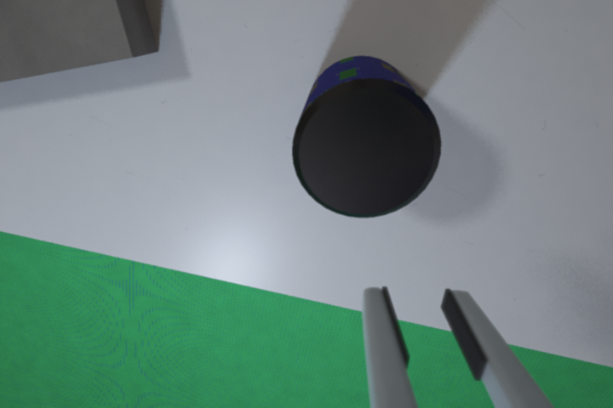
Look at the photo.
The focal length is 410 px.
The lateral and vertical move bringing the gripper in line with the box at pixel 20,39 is 8.4 inches left and 1.6 inches up.
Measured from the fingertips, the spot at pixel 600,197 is 11.2 inches away.
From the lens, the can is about 8.0 inches away.
